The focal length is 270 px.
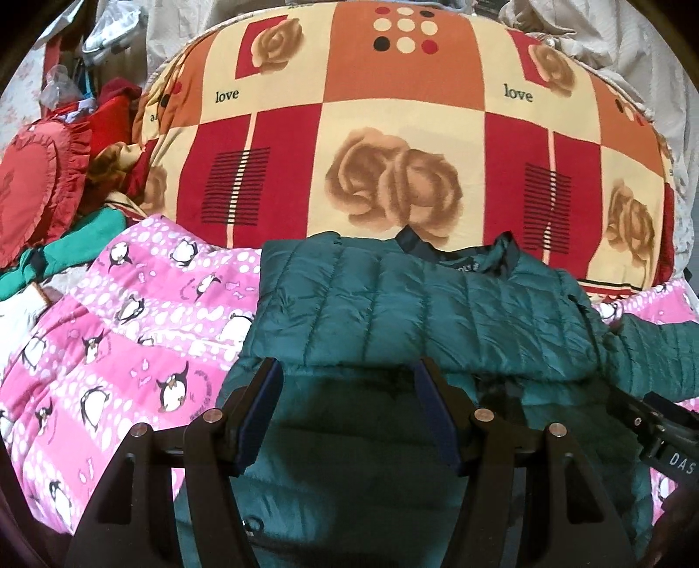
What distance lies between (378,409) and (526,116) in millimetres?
468

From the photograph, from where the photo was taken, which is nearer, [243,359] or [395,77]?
[243,359]

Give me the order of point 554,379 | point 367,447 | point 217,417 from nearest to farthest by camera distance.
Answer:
point 217,417 → point 367,447 → point 554,379

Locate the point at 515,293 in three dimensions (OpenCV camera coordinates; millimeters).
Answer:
(201, 1, 282)

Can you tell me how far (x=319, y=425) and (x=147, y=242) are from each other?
385 millimetres

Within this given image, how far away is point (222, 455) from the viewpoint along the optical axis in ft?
0.197

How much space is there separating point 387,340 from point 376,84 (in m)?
0.379

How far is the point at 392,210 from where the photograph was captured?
36.6 centimetres

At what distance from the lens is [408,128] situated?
1.101 feet

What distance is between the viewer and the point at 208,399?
0.638ft

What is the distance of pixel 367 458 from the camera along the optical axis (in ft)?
0.509

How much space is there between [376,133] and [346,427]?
14.78 inches

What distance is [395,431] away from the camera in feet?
0.563

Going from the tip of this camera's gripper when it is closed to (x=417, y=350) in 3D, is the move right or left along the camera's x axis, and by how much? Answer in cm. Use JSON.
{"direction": "right", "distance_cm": 5.5}

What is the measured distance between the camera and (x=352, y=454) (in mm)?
157

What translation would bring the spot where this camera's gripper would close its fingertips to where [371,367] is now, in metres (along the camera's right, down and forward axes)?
(0.017, 0.023, 0.073)

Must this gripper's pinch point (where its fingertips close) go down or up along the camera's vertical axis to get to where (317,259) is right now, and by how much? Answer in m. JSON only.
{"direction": "up", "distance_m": 0.071}

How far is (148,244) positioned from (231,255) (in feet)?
0.511

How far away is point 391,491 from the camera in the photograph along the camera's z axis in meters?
0.138

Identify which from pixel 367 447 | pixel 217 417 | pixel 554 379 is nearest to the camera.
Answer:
pixel 217 417

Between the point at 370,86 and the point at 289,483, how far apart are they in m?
0.486

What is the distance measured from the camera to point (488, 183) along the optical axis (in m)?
0.337

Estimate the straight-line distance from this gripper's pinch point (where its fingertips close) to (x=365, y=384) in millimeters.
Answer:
80

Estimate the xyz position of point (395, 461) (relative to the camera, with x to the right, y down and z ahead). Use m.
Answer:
(0.031, 0.114, 0.154)

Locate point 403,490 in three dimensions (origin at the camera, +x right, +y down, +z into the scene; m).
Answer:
(0.034, 0.128, 0.138)

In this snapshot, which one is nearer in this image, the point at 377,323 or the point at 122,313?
the point at 377,323
